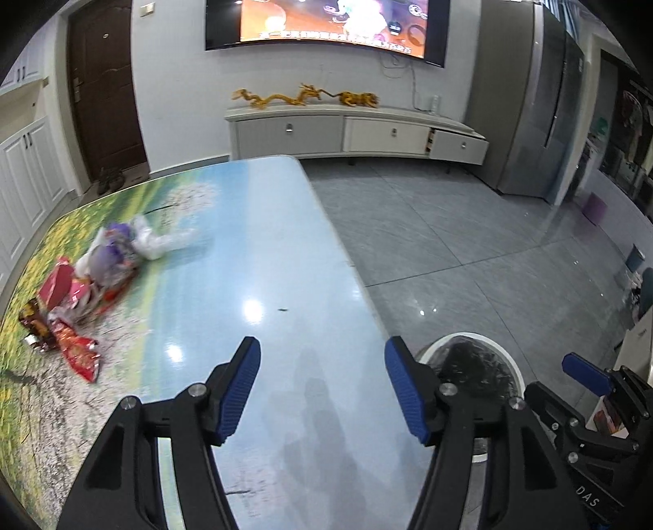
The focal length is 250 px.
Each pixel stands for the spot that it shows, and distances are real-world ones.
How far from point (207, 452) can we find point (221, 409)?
0.74 inches

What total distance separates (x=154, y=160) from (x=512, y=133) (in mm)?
2475

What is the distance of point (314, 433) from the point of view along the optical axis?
0.138 meters

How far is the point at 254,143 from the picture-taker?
1148 millimetres

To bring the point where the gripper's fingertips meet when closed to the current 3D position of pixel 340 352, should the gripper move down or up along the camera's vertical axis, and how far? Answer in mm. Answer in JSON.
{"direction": "down", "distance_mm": 23}

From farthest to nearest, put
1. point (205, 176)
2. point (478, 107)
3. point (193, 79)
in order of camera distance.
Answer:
point (478, 107) → point (193, 79) → point (205, 176)

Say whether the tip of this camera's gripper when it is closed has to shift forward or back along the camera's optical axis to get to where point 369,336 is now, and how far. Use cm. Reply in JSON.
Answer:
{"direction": "forward", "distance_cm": 5.9}

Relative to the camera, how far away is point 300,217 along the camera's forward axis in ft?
0.952

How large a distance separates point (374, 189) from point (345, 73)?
2.650ft

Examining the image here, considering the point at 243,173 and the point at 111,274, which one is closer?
the point at 111,274

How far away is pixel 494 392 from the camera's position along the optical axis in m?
0.367

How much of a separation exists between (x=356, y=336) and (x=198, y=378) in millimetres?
125

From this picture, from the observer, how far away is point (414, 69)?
1.224m

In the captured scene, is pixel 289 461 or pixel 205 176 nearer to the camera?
pixel 289 461

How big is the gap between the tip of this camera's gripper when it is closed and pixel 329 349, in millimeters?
55

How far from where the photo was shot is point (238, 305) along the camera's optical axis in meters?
0.203

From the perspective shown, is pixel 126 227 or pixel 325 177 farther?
pixel 325 177

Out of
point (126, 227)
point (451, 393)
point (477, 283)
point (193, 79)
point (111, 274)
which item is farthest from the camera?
point (193, 79)

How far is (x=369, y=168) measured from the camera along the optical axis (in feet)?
4.951

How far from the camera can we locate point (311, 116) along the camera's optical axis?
3.700 ft

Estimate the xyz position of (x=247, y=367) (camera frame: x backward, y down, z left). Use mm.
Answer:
(-97, 39, 32)

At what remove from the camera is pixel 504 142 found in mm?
1282

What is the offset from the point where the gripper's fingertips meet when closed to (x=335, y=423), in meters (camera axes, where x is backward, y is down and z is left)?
(-0.012, 0.062, -0.008)

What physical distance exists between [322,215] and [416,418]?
257mm

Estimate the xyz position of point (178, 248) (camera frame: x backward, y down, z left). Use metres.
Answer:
(-0.236, -0.028, 0.154)

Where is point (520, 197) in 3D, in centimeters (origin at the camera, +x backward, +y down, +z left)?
(-160.8, -67.5, -172.6)

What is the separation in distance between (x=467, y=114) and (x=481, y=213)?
1028 mm
